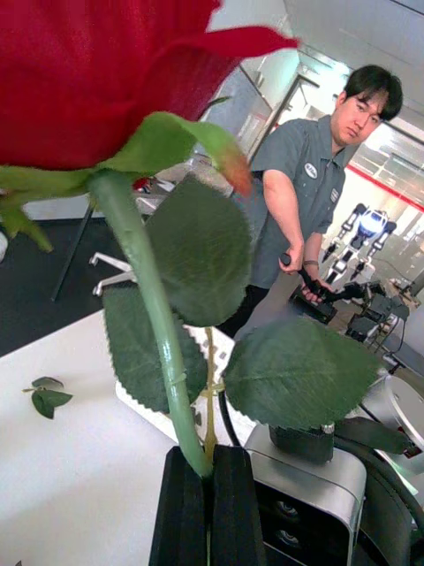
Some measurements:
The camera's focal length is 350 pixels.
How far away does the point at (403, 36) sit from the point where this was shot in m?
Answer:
About 3.13m
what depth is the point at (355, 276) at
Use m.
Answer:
About 4.39m
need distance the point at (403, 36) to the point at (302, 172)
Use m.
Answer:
About 3.04m
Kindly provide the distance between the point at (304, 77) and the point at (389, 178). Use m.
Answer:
About 1.74m
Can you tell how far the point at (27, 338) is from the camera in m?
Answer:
About 1.71m
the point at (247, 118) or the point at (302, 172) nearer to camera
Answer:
The point at (302, 172)
